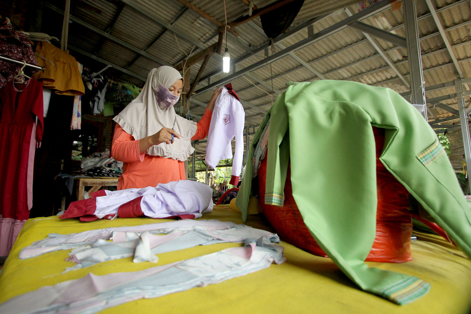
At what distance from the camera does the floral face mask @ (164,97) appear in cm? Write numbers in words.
one hundred fifty-eight centimetres
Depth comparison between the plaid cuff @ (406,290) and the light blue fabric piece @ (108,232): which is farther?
the light blue fabric piece
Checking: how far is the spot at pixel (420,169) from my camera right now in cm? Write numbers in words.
sixty-six centimetres
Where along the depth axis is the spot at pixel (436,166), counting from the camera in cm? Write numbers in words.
sixty-seven centimetres
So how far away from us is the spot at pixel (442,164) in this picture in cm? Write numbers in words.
sixty-seven centimetres
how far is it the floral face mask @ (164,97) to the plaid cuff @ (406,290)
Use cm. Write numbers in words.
one hundred forty-four centimetres
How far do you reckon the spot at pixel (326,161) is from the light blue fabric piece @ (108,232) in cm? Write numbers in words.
sixty-nine centimetres
